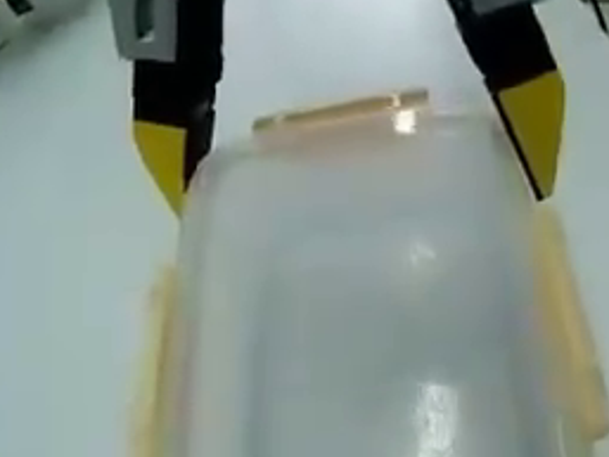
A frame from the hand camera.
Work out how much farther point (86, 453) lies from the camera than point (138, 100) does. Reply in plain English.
How much farther point (86, 453) is than point (138, 100) from the camera: 1.8 inches.
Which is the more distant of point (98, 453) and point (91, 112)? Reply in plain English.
In terms of distance to the camera, between point (98, 453) and point (91, 112) the larger belongs to point (91, 112).
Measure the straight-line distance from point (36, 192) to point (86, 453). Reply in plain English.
Point (86, 453) lies at a distance from point (36, 192) of about 8.7 inches.
